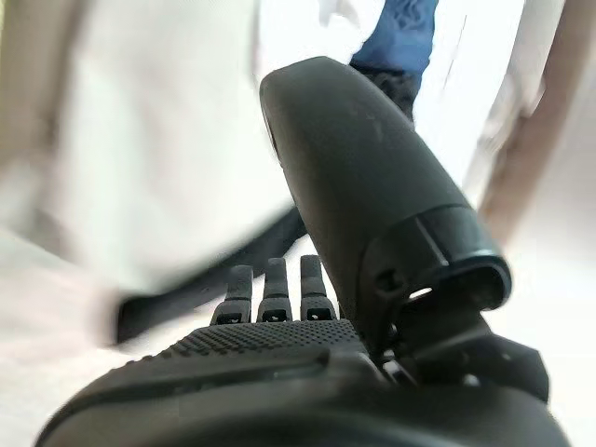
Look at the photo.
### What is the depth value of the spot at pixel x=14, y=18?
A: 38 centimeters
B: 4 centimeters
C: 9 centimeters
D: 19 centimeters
A

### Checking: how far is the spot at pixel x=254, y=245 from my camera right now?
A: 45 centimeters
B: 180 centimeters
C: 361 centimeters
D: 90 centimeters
A

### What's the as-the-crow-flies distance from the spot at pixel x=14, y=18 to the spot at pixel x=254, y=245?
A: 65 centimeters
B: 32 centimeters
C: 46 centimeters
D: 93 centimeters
C

